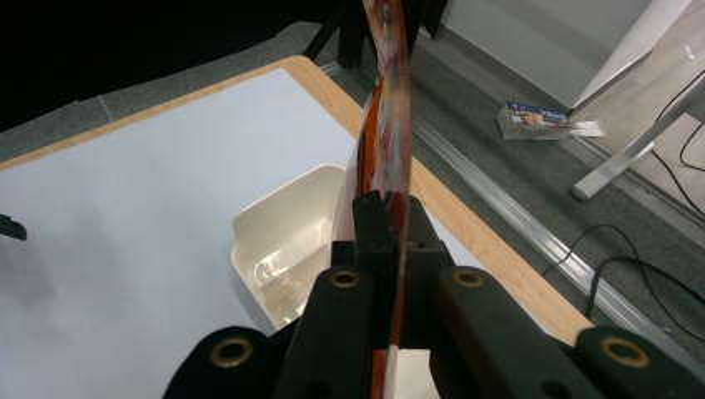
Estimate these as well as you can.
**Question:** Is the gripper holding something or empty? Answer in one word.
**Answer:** Holding

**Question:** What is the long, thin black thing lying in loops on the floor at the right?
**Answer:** A cable

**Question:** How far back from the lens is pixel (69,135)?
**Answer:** 1.31 m

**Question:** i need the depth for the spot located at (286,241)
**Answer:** 0.41 m

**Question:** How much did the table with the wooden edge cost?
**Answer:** Can't tell from the photo

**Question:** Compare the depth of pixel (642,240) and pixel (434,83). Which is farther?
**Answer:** pixel (434,83)

